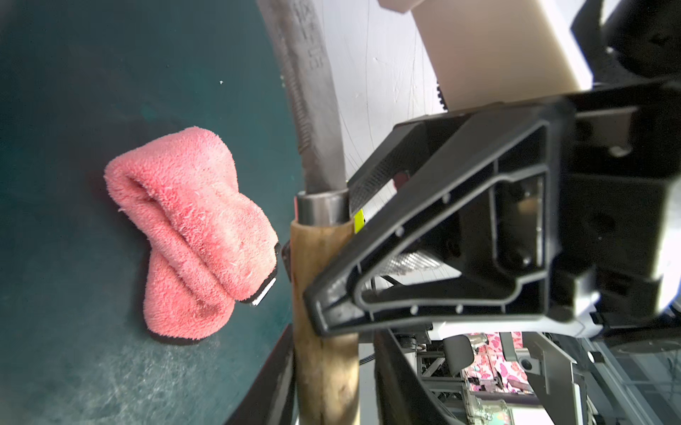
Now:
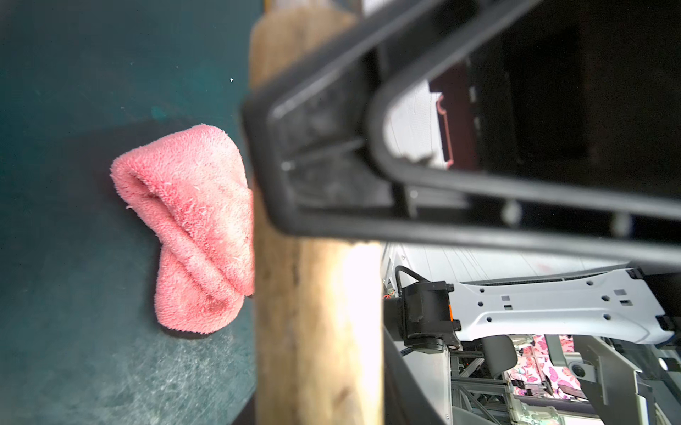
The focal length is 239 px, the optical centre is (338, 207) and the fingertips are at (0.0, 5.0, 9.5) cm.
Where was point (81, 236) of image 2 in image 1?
[68, 239]
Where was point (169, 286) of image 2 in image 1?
[160, 291]
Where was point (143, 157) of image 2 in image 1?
[143, 160]
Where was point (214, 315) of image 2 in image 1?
[206, 320]
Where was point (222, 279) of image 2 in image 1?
[215, 284]
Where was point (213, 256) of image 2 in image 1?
[208, 261]
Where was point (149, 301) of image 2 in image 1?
[137, 307]
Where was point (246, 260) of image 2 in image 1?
[241, 265]
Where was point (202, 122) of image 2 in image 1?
[194, 124]
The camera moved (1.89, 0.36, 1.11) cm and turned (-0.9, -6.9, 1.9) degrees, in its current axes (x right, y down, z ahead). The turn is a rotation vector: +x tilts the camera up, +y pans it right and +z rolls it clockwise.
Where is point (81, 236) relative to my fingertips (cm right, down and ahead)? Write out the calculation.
In image 1: (68, 239)
Lens distortion: small
Without the rotation = (68, 239) rotated by (0.9, 6.9, -1.9) degrees = (127, 239)
Disparity in x = 127 − 81 = 46 px
Pixels from centre = 127 − 338 = -211 px
Depth = (focal length × move right − pixels from centre × move ahead) / disparity = (239 × 1.89 − (-211) × 1.11) / 46 = (451.71 − (-234.21)) / 46 = 685.92 / 46 = 14.9 cm
Right of the camera = (x − centre x) × depth / focal length = (81 − 338) × 14.9 / 239 = -16.0 cm
Down from the camera = (y − centre y) × depth / focal length = (236 − 207) × 14.9 / 239 = 1.8 cm
Offset = (right, down, depth) − fingertips = (-16.0, 1.8, 14.9) − (0.0, 5.0, 9.5) = (-16.0, -3.2, 5.4) cm
Between the fingers? no
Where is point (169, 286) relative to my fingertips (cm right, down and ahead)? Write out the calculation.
In image 1: (160, 291)
Lens distortion: small
Without the rotation = (160, 291) rotated by (0.9, 6.9, -1.9) degrees = (205, 286)
Disparity in x = 205 − 169 = 36 px
Pixels from centre = 205 − 338 = -133 px
Depth = (focal length × move right − pixels from centre × move ahead) / disparity = (239 × 1.89 − (-133) × 1.11) / 36 = (451.71 − (-147.63)) / 36 = 599.34 / 36 = 16.6 cm
Right of the camera ≈ -11.7 cm
Down from the camera ≈ 5.2 cm
Offset = (right, down, depth) − fingertips = (-11.7, 5.2, 16.6) − (0.0, 5.0, 9.5) = (-11.7, 0.2, 7.1) cm
Between the fingers? no
